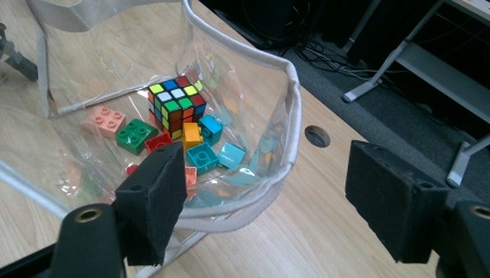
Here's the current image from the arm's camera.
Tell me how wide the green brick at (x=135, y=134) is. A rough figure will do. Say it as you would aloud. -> Four centimetres.
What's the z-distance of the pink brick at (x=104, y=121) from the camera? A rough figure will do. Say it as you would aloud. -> Thirty-two centimetres.
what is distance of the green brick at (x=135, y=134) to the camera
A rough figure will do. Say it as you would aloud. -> Thirty-two centimetres.
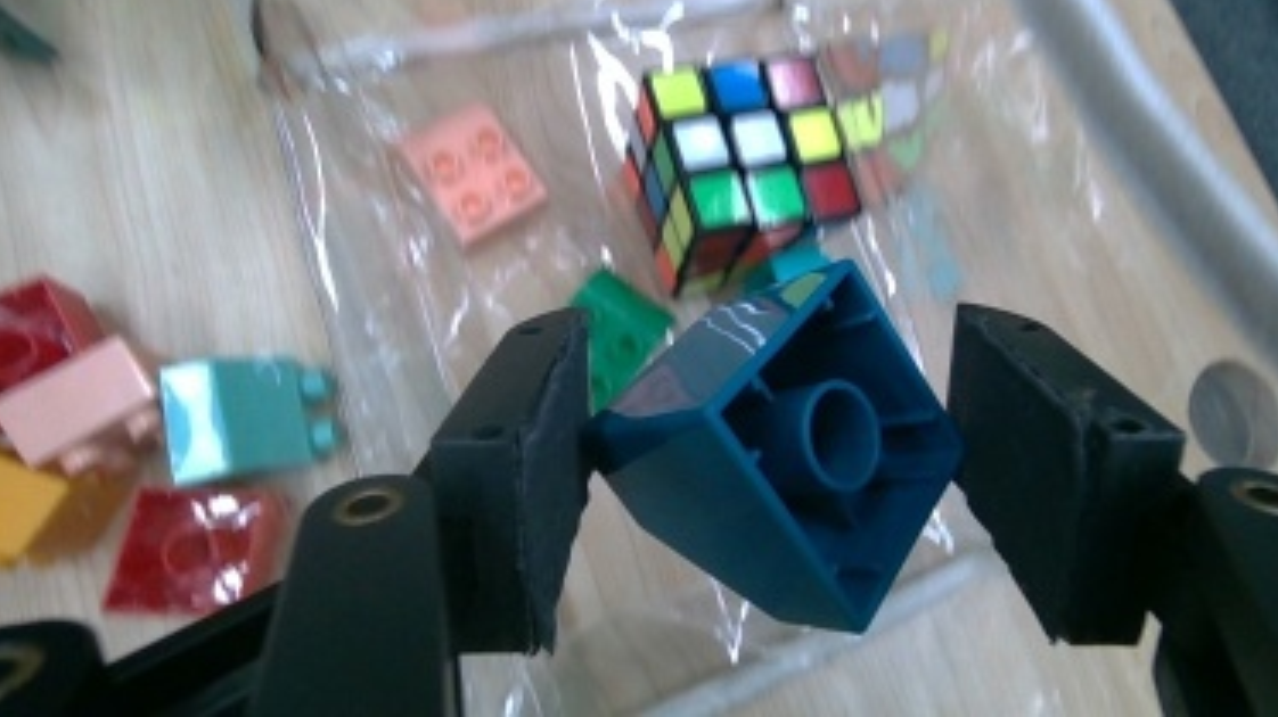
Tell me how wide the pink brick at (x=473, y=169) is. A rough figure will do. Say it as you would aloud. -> Three centimetres.
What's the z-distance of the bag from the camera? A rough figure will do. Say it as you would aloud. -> Twenty-four centimetres.
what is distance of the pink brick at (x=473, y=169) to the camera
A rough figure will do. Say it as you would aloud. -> Twenty-four centimetres.
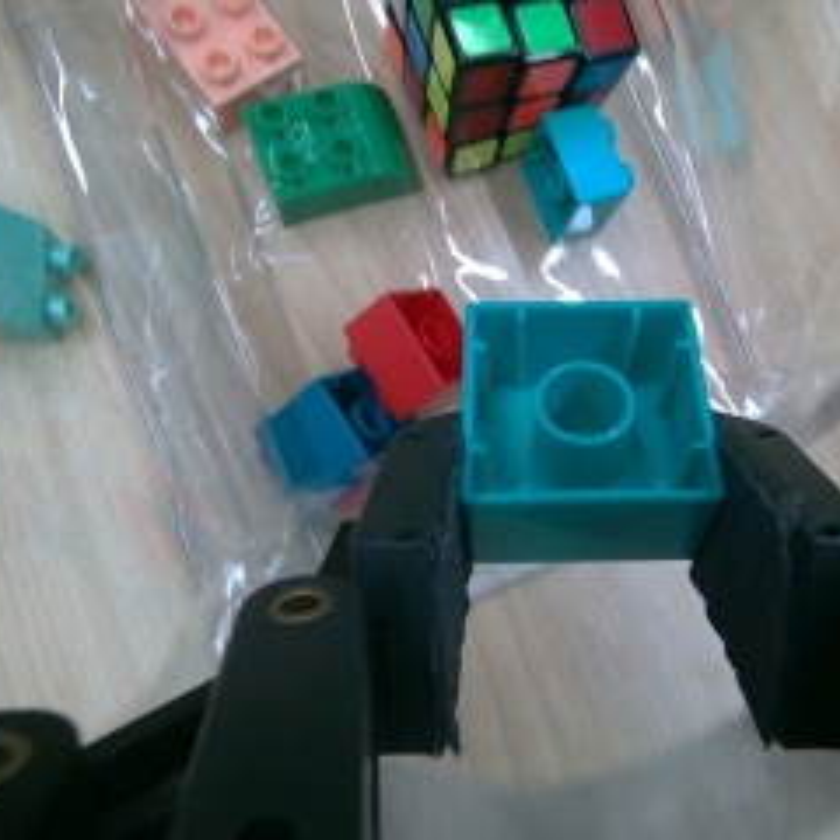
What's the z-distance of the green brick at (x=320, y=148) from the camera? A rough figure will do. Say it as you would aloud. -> Twenty-three centimetres.
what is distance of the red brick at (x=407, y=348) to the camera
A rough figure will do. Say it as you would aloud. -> Twenty-one centimetres.
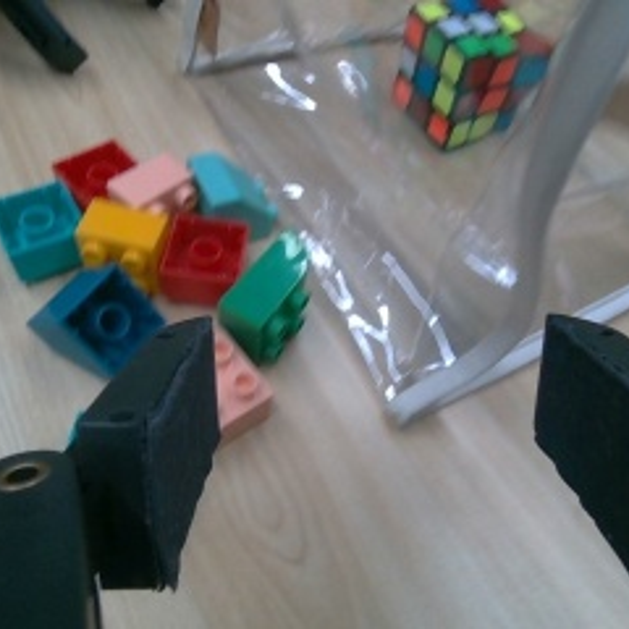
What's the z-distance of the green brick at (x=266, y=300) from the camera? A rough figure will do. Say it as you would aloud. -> Twenty-one centimetres.
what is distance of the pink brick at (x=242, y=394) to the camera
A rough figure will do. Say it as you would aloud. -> Twenty centimetres.
